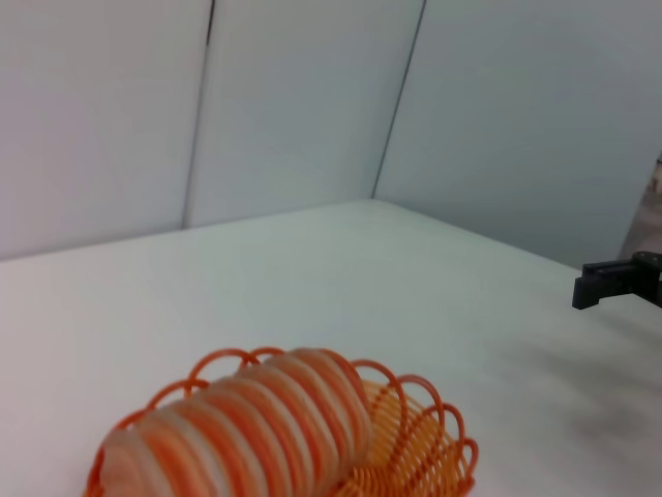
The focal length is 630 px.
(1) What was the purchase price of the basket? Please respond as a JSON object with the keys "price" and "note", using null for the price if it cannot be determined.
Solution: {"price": null, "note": "The price of the basket cannot be determined from the photo."}
(2) So how far is the surface at (548,408) from the table @ (321,274)? Roughly is fine. Answer in a sentence.
Solution: A string stretched from the surface at (548,408) to the table @ (321,274) would measure 0.22 metres.
(3) How far into the scene is the table @ (321,274), counting from the camera? Roughly is fine. Answer in a sentence.
Solution: The z-distance from the camera to the table @ (321,274) is 0.56 metres.
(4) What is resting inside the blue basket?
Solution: The basket is orange rather than blue, and it holds a rounded object with orange and pale stripes.
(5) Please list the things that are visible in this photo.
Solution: The photo shows an orange basket, a rounded striped object, a white table surface, pale wall panels and a black part at the right edge.
